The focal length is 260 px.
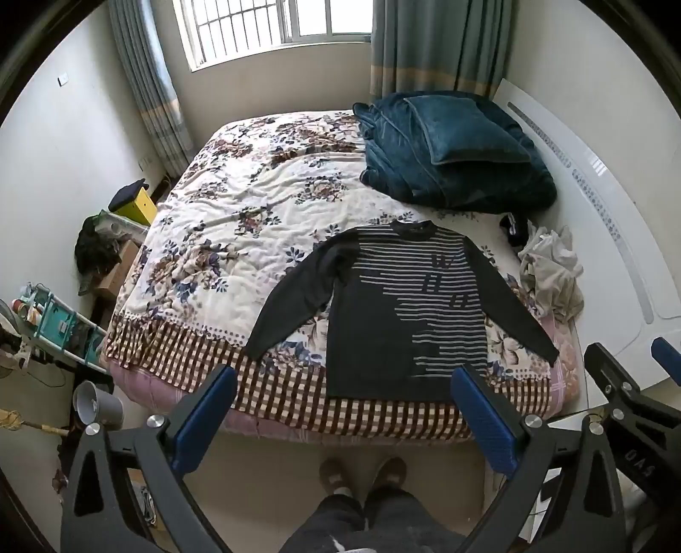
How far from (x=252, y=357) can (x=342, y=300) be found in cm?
29.9

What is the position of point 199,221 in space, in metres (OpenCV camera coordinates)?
(-0.585, -0.272, 0.940)

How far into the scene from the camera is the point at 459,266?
78.4 cm

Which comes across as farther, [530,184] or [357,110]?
[357,110]

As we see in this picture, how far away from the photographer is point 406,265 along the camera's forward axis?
80.6cm

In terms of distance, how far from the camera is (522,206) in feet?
2.81

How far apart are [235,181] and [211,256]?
44.7cm

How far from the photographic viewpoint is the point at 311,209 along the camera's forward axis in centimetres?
95.7

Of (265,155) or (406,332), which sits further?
(265,155)

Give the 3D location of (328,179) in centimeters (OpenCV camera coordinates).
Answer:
(-5.2, -45.8, 103.6)

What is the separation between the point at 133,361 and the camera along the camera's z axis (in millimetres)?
628

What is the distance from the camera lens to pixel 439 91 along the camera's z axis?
116.1 cm

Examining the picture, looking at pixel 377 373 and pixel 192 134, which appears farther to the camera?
pixel 192 134

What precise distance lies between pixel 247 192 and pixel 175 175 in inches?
64.35

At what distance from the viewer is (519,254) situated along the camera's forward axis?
29.46 inches

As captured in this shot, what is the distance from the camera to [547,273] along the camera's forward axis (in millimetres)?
675

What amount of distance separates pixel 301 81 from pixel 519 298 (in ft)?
6.10
